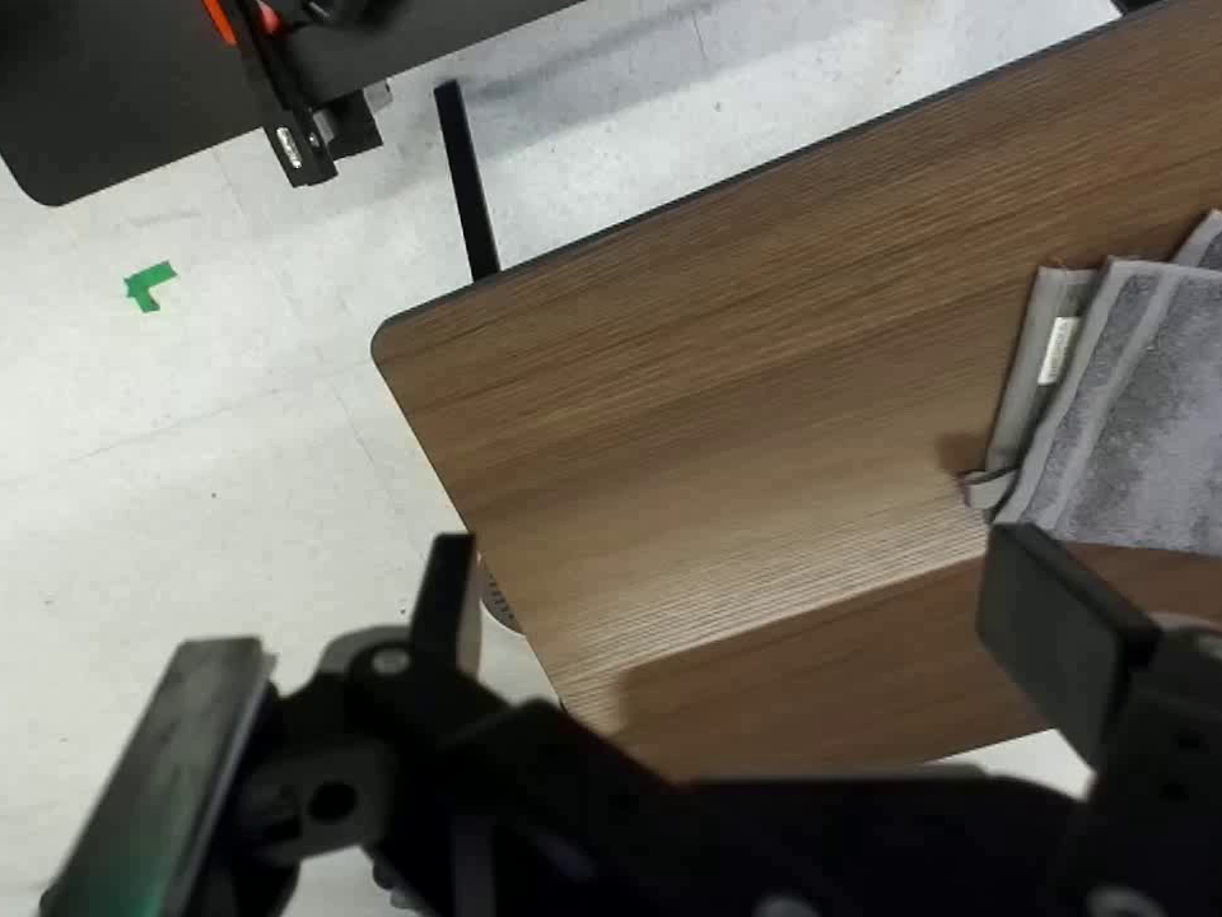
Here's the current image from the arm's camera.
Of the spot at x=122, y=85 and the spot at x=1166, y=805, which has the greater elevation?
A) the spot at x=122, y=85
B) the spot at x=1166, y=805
B
